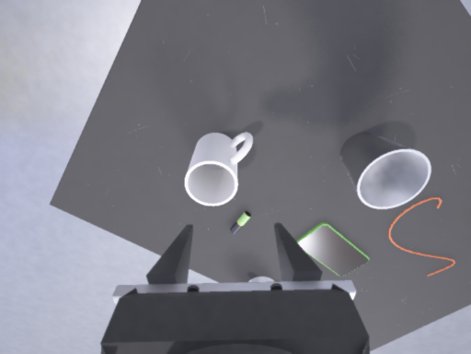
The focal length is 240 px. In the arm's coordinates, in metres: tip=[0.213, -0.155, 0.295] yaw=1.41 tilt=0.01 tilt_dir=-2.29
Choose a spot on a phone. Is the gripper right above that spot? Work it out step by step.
Phone: pixel (332, 249)
Going straight down, the gripper lands at: (233, 116)
Error right in the picture ~ 0.194 m
Error up in the picture ~ -0.269 m
Picture right, in the arm's axes = (cos(yaw), sin(yaw)) = (cos(1.41), sin(1.41)) = (0.160, 0.987)
Picture up, in the arm's axes = (-sin(yaw), cos(yaw)) = (-0.987, 0.160)
Move = error right * picture right + error up * picture up = 0.194 * (0.160, 0.987) + (-0.269) * (-0.987, 0.160) = (0.297, 0.148) m
Goal = tip + move = (0.213, -0.155) + (0.297, 0.148) = (0.510, -0.007) m
Distance to move = sqrt(0.297**2 + 0.148**2) = 0.332 m
Lined up (within 0.02 m)? 0.332 >= 0.02, so no
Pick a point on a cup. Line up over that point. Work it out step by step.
Cup: pixel (386, 173)
Going straight down, the gripper lands at: (233, 116)
Error right in the picture ~ 0.224 m
Error up in the picture ~ -0.077 m
Picture right, in the arm's axes = (cos(yaw), sin(yaw)) = (cos(1.41), sin(1.41)) = (0.160, 0.987)
Picture up, in the arm's axes = (-sin(yaw), cos(yaw)) = (-0.987, 0.160)
Move = error right * picture right + error up * picture up = 0.224 * (0.160, 0.987) + (-0.077) * (-0.987, 0.160) = (0.112, 0.209) m
Goal = tip + move = (0.213, -0.155) + (0.112, 0.209) = (0.325, 0.054) m
Distance to move = sqrt(0.112**2 + 0.209**2) = 0.237 m
Lined up before moving (within 0.02 m)? 0.237 >= 0.02, so no
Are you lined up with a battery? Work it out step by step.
Battery: pixel (240, 222)
Going straight down, the gripper lands at: (233, 116)
Error right in the picture ~ 0.009 m
Error up in the picture ~ -0.191 m
Picture right, in the arm's axes = (cos(yaw), sin(yaw)) = (cos(1.41), sin(1.41)) = (0.160, 0.987)
Picture up, in the arm's axes = (-sin(yaw), cos(yaw)) = (-0.987, 0.160)
Move = error right * picture right + error up * picture up = 0.009 * (0.160, 0.987) + (-0.191) * (-0.987, 0.160) = (0.190, -0.022) m
Goal = tip + move = (0.213, -0.155) + (0.190, -0.022) = (0.403, -0.177) m
Distance to move = sqrt(0.190**2 + (-0.022)**2) = 0.191 m
Lined up (within 0.02 m)? 0.191 >= 0.02, so no
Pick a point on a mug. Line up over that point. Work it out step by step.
Mug: pixel (215, 177)
Going straight down, the gripper lands at: (233, 116)
Error right in the picture ~ -0.029 m
Error up in the picture ~ -0.087 m
Picture right, in the arm's axes = (cos(yaw), sin(yaw)) = (cos(1.41), sin(1.41)) = (0.160, 0.987)
Picture up, in the arm's axes = (-sin(yaw), cos(yaw)) = (-0.987, 0.160)
Move = error right * picture right + error up * picture up = -0.029 * (0.160, 0.987) + (-0.087) * (-0.987, 0.160) = (0.081, -0.043) m
Goal = tip + move = (0.213, -0.155) + (0.081, -0.043) = (0.294, -0.198) m
Distance to move = sqrt(0.081**2 + (-0.043)**2) = 0.092 m
Lined up before moving (within 0.02 m)? 0.092 >= 0.02, so no
